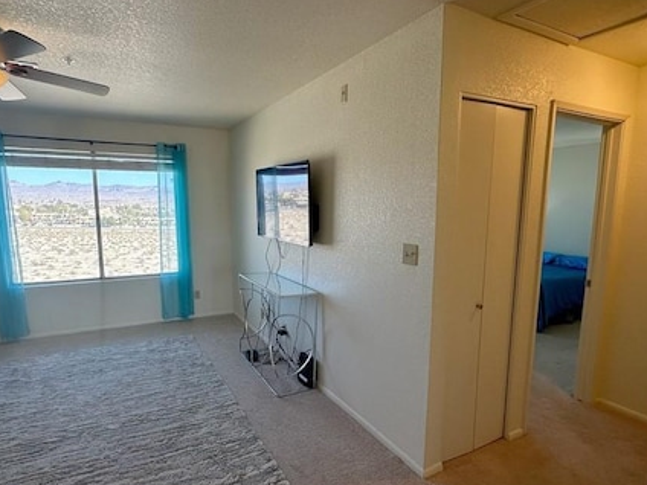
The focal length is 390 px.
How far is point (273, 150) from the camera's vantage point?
147 inches

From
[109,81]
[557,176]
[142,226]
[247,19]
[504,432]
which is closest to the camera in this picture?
[247,19]

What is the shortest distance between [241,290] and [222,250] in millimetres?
871

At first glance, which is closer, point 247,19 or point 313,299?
point 247,19

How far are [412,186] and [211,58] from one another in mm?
1563

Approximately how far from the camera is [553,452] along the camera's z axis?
90.8 inches

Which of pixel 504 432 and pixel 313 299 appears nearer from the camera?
pixel 504 432

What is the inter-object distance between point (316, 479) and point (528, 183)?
6.60ft

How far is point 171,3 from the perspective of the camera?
6.09ft

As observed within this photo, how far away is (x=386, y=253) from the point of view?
7.53ft

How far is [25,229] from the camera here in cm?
409

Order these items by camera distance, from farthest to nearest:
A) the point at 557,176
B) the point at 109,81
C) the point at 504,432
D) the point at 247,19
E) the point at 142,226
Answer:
the point at 557,176
the point at 142,226
the point at 109,81
the point at 504,432
the point at 247,19

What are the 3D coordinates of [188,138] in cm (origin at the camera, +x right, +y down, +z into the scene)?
(-167, -127, 483)

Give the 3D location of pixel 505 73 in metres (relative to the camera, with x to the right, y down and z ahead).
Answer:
(0.94, -0.87, 2.11)

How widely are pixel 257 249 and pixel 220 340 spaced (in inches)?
42.5

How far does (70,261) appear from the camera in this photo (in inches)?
171

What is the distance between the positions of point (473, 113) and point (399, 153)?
410 mm

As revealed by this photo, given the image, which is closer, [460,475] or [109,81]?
[460,475]

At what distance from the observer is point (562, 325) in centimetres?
481

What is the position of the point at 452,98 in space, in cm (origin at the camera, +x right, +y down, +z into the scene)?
(61, -68, 193)

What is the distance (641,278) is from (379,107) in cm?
216

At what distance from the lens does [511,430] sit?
2.44m

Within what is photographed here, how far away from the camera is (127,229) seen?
4.61 meters
